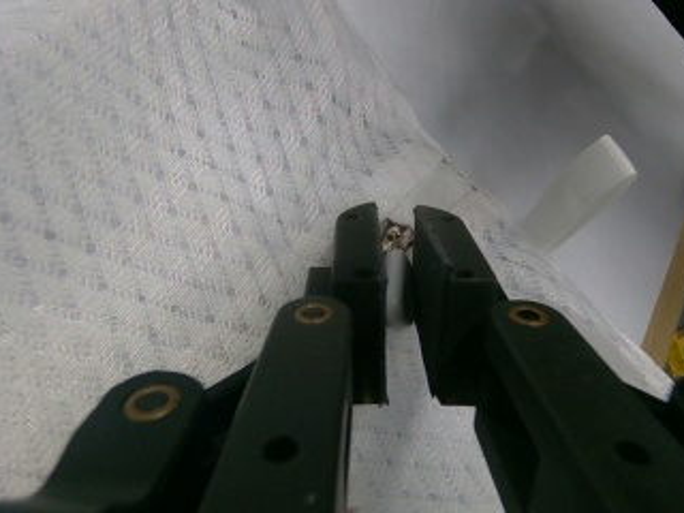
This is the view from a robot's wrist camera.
- Range to the surface at (531, 219)? Report lengths in cm.
- Approximately 12.2 centimetres
- Using depth, how far is the point at (165, 212) from the surface at (531, 219)? Report lengths in cm.
- Approximately 9.1 centimetres
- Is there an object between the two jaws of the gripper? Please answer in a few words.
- Yes, there is.
- Give me the depth of the point at (165, 212). Report lengths in cm.
- Approximately 10.0 centimetres
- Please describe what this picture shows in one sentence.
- A black two-fingered gripper holds a small pale object with a shiny metallic end above a white, textured fabric-like surface, with a translucent whitish tab standing at the edge.
- i need the depth for the surface at (398, 266)
Report lengths in cm.
- Approximately 10.1 centimetres
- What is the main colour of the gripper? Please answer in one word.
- Black
